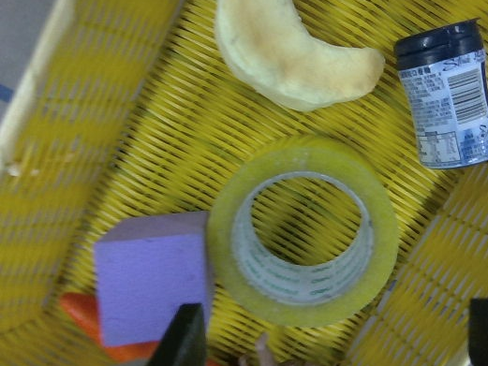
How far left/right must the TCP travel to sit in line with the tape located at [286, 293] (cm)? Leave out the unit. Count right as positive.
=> -2.2
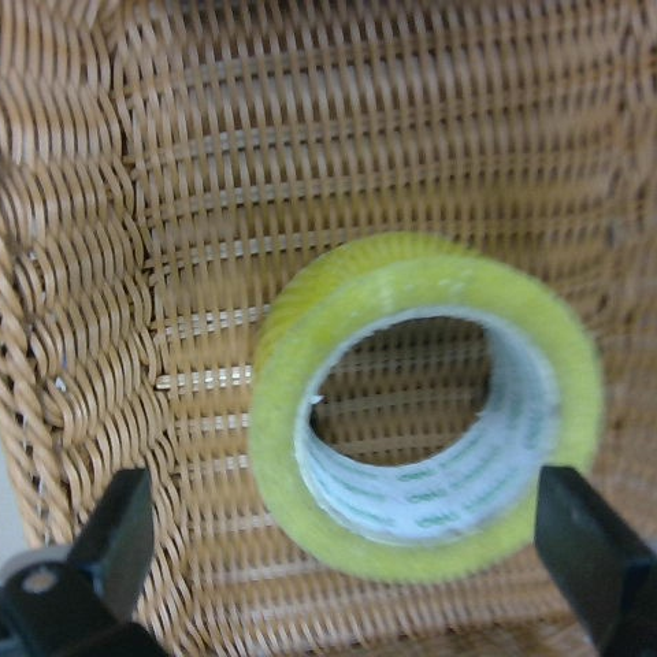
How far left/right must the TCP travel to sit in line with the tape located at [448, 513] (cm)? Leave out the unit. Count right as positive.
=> 3.9
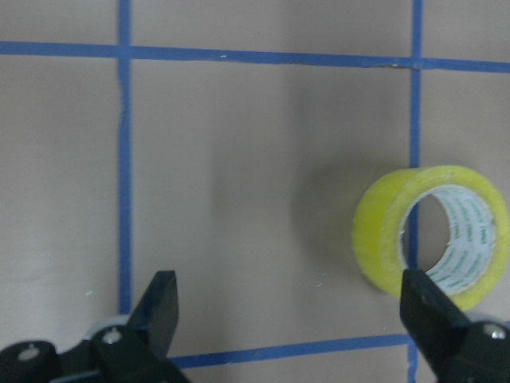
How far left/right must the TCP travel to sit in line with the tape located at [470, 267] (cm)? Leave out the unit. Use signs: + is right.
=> 14.9
